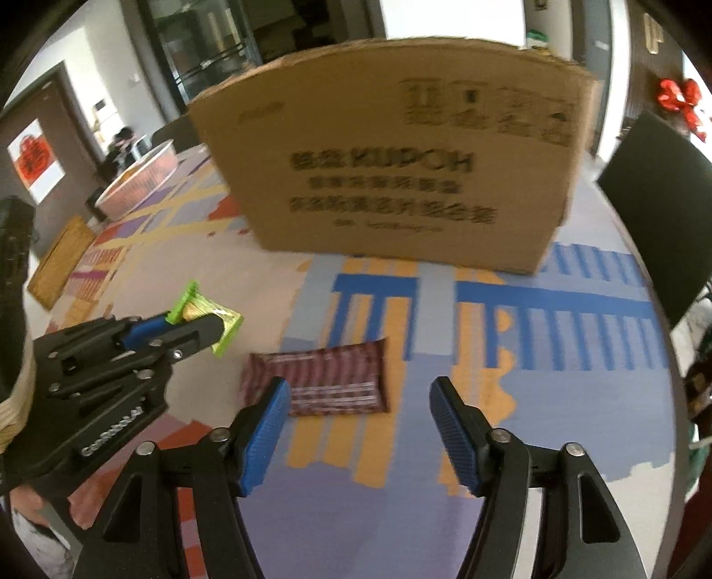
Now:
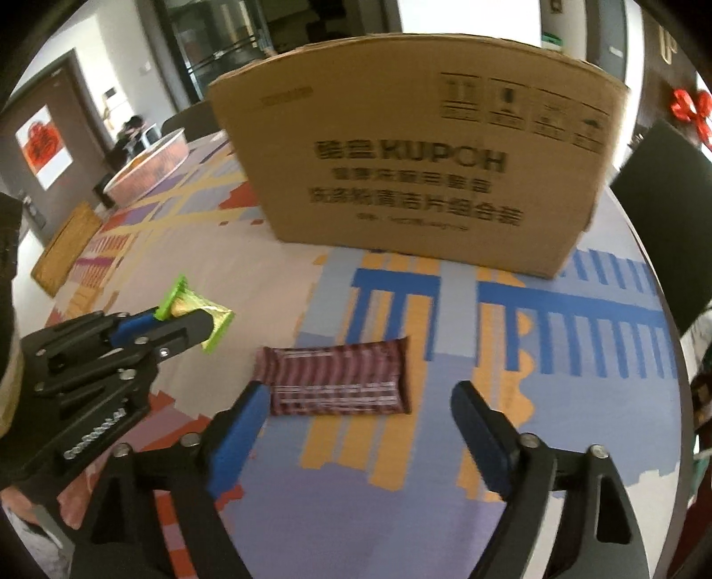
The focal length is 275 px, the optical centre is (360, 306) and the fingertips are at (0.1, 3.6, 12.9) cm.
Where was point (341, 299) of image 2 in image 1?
[323, 304]
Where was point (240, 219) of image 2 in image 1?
[228, 229]
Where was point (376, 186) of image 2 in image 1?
[350, 193]
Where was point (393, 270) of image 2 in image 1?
[372, 273]
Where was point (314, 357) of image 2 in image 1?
[297, 360]
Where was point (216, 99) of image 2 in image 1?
[195, 116]
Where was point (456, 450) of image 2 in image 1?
[436, 448]
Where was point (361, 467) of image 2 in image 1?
[344, 465]
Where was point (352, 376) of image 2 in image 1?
[332, 378]
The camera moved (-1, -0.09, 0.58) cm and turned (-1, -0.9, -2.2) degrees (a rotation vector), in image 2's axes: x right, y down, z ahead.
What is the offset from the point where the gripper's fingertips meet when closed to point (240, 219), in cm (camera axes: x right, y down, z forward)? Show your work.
Match in image 1: (228, 229)
Lens distortion: too large to triangulate
Estimated depth: about 26.8 cm
Right of the camera: about -13.0 cm
Down from the camera: about -9.5 cm
From the fingertips = (right, down, depth) - fingertips = (-13.0, -9.5, 26.8) - (0.1, 3.6, 12.9) = (-13.1, -13.1, 13.9) cm
Between the fingers? no
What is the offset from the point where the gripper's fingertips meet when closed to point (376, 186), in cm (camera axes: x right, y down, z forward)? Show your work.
Match in image 1: (350, 193)
Lens distortion: too large to triangulate
Estimated depth: about 14.9 cm
Right of the camera: about 0.9 cm
Down from the camera: about -7.0 cm
From the fingertips = (right, down, depth) - fingertips = (0.9, -7.0, 14.9) - (0.1, 3.6, 12.9) = (0.8, -10.6, 2.0) cm
Between the fingers? no
